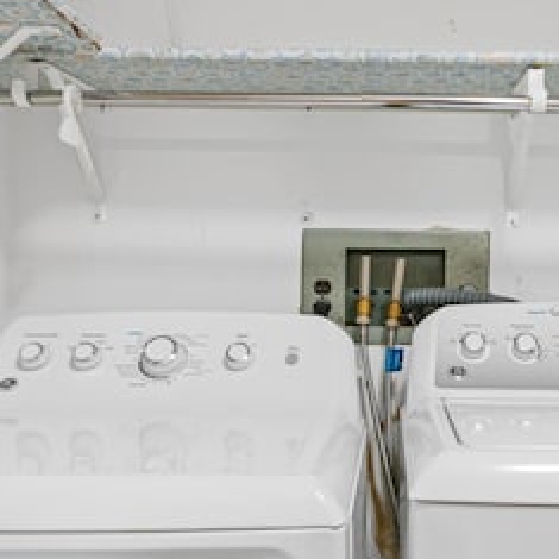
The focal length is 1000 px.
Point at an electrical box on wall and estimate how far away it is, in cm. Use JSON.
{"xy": [384, 255], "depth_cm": 197.3}
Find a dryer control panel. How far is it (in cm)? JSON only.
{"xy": [167, 360], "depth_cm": 164.8}
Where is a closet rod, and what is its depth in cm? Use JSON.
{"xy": [417, 101], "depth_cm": 169.3}
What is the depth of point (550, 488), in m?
1.089
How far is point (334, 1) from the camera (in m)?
1.991
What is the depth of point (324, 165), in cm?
198.8
